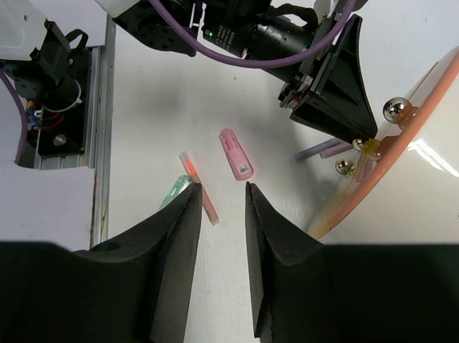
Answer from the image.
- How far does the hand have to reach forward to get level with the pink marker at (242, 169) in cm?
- 19.3 centimeters.
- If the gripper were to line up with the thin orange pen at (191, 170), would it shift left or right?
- Left.
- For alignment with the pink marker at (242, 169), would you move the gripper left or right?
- Right.
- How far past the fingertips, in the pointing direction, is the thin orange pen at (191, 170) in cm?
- 19.6 centimeters.
